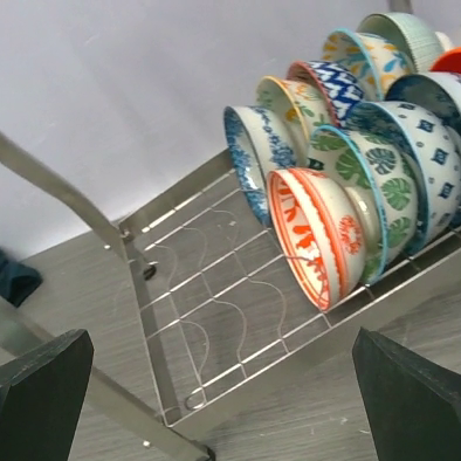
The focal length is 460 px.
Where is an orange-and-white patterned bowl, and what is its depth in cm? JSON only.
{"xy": [316, 221], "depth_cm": 30.1}
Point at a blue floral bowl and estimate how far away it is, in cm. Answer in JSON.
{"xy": [456, 98], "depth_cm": 28.9}
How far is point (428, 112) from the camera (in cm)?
30.4
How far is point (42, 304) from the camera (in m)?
0.656
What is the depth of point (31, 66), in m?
0.546
